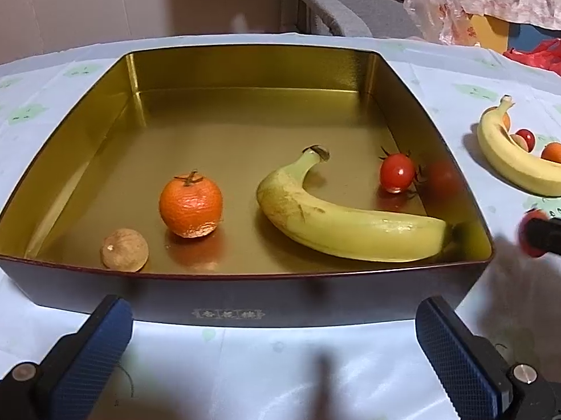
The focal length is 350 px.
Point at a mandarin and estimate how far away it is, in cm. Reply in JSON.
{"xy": [191, 205], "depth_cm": 19.8}
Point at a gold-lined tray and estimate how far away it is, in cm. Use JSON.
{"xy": [185, 306], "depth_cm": 16.0}
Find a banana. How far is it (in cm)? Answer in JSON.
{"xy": [345, 218], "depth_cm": 19.5}
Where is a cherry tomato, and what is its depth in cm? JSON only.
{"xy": [397, 172], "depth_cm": 24.1}
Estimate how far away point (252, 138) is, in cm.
30.3
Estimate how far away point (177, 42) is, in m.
0.499
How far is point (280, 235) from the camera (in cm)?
22.5
